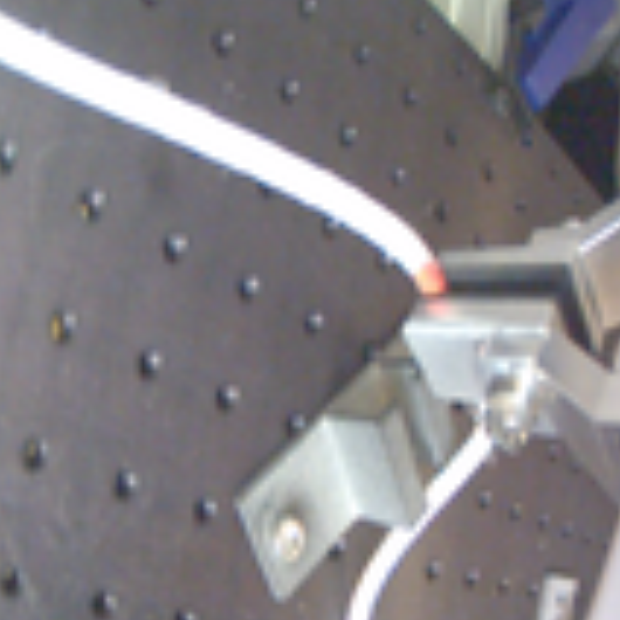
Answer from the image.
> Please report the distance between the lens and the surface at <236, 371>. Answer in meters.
Maybe 0.18 meters.
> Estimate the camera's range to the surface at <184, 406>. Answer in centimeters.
I'd say 17 centimeters.
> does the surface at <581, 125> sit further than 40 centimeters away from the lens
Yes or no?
yes
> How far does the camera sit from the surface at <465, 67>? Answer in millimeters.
Roughly 246 millimeters.
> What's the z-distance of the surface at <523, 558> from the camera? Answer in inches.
I'd say 10 inches.
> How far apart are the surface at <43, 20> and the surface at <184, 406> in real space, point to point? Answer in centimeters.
My estimate is 9 centimeters.
